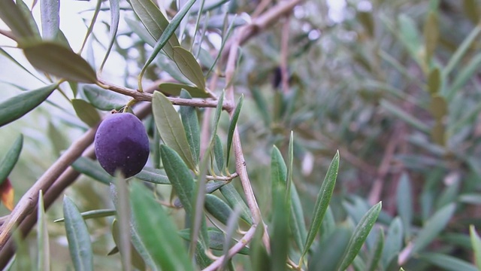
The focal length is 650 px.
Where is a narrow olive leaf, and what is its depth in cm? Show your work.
Location: (322, 203)
Edges: (301, 262), (338, 150)
Size in the image = √((338 - 301)² + (262 - 150)²) = 118 px
Physical size ≈ 3.8 cm
Distance from the camera = focal length · physical size / size in the image = 650 · 3.8 / 118 = 20.9 cm
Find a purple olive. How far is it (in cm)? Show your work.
Location: (122, 144)
Edges: (117, 113), (126, 177)
Size in the image = √((126 - 117)² + (177 - 113)²) = 65 px
Physical size ≈ 2.1 cm
Distance from the camera = focal length · physical size / size in the image = 650 · 2.1 / 65 = 21.0 cm
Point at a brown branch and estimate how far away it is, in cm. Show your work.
Location: (172, 99)
Edges: (100, 86), (231, 108)
Size in the image = √((231 - 100)² + (108 - 86)²) = 133 px
Physical size ≈ 4.4 cm
Distance from the camera = focal length · physical size / size in the image = 650 · 4.4 / 133 = 21.5 cm
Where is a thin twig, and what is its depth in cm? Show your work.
Location: (285, 55)
Edges: (284, 93), (285, 15)
Size in the image = √((285 - 284)² + (93 - 15)²) = 78 px
Physical size ≈ 5.1 cm
Distance from the camera = focal length · physical size / size in the image = 650 · 5.1 / 78 = 42.5 cm
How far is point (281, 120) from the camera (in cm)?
42.2
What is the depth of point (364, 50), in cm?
53.9
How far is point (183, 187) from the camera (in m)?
0.20
